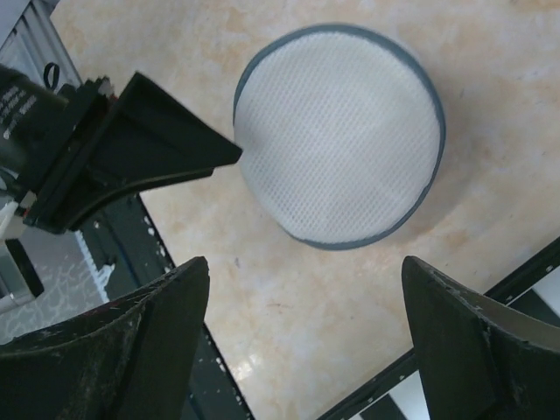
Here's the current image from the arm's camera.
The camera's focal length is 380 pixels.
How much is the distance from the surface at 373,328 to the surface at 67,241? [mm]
~467 mm
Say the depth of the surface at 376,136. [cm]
~25.7 cm
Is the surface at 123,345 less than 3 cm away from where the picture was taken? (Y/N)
N
